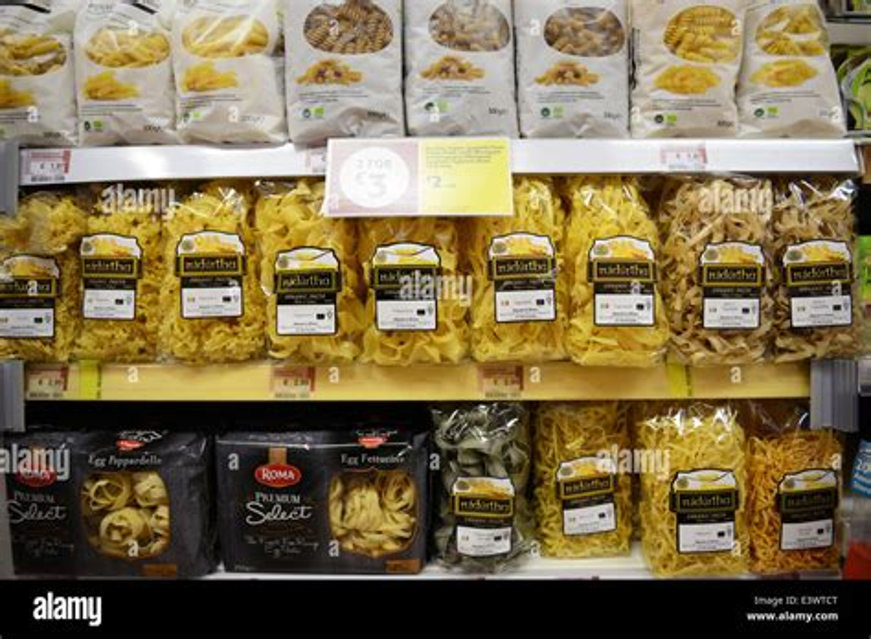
From one end to the other, the black pasta package at (324, 498) is roughly 9.7 inches.
Taking its longest dimension, the price sign holder measures about 8.1 inches.
The depth of the price sign holder is 43.2 inches.
